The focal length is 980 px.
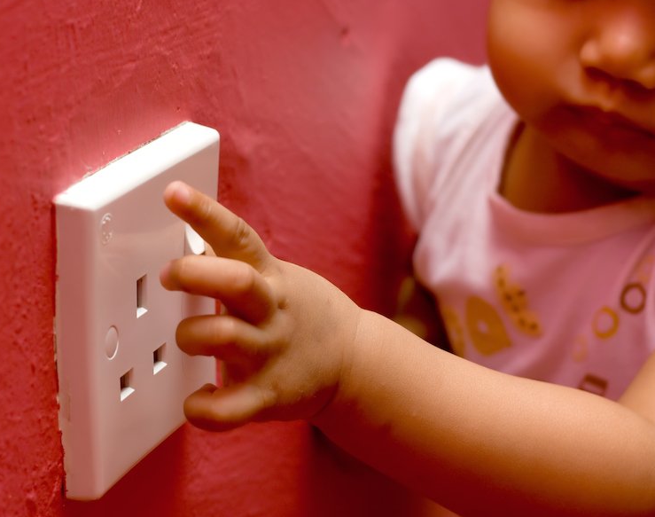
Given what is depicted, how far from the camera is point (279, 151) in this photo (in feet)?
1.78

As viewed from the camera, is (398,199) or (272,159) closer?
(272,159)

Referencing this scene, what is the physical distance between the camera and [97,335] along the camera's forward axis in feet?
1.23

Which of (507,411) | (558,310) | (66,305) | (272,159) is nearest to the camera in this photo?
(66,305)

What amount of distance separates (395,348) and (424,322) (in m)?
0.34

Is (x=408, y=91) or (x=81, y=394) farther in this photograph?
(x=408, y=91)

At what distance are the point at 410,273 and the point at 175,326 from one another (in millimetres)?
367

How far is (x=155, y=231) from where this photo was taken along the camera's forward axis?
1.32ft

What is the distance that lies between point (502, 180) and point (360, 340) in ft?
1.12

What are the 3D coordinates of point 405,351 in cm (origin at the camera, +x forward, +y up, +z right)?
(43, -4, 3)

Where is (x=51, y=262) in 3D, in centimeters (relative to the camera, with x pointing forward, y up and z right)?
(36, 0, -10)

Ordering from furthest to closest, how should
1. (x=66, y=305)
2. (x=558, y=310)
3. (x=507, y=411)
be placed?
(x=558, y=310)
(x=507, y=411)
(x=66, y=305)

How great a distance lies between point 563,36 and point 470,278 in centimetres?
22

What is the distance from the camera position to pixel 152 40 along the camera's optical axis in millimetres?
404

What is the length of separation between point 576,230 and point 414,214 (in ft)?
0.43

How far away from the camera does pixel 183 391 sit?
0.46m

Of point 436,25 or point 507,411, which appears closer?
point 507,411

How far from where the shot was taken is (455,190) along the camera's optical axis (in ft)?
2.42

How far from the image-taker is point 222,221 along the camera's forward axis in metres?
0.36

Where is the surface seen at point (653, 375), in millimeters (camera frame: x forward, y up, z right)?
(503, -59, 166)

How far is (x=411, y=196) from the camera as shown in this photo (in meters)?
0.74

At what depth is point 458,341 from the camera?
741 millimetres

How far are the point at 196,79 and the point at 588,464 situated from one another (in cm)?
25
